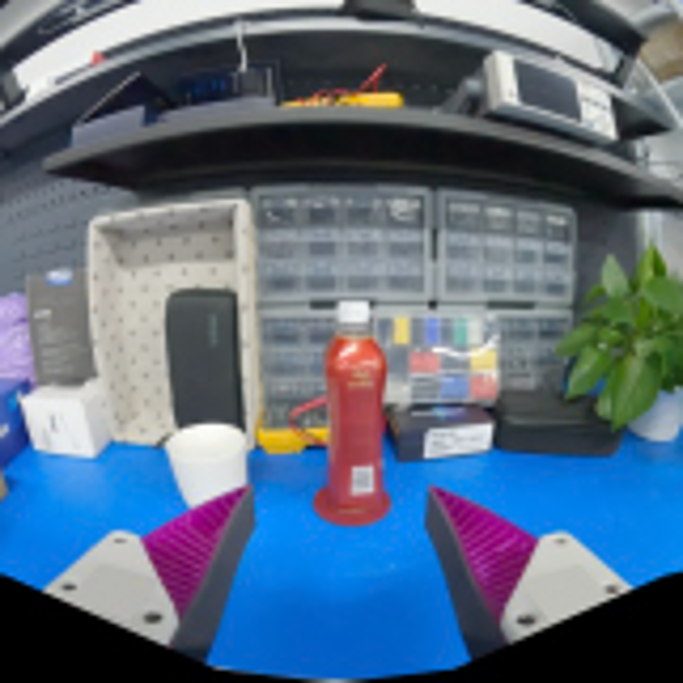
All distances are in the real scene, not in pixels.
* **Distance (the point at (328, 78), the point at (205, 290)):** 51.8 cm
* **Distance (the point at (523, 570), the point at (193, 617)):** 8.7 cm
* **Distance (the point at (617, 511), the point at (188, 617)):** 46.5 cm
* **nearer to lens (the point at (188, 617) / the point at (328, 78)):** the point at (188, 617)
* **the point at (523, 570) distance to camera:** 7.7 cm
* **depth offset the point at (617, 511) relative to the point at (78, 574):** 25.0 cm
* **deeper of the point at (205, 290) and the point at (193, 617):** the point at (205, 290)
